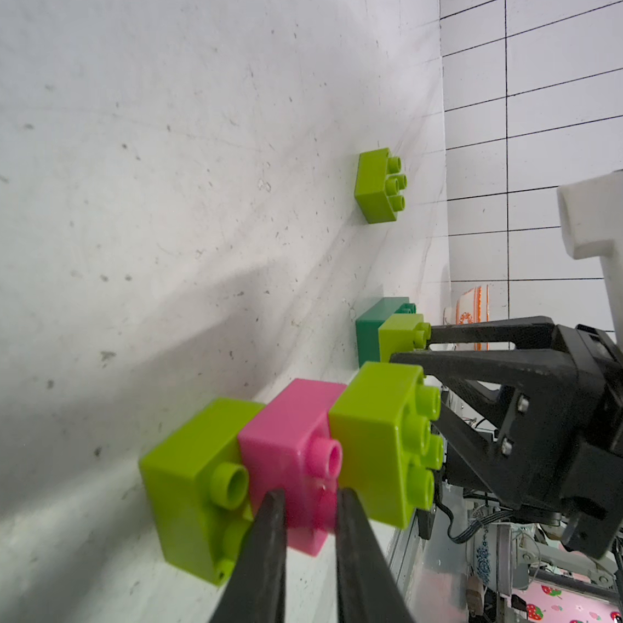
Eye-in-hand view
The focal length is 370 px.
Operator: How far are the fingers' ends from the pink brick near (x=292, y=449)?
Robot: 1.8 cm.
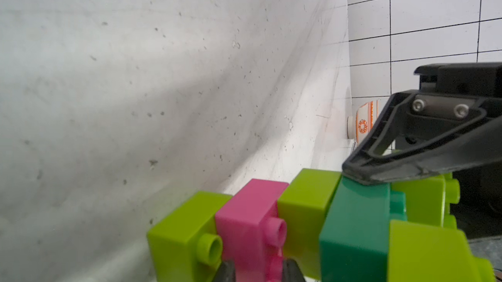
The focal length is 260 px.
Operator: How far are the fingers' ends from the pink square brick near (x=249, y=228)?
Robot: 1.8 cm.
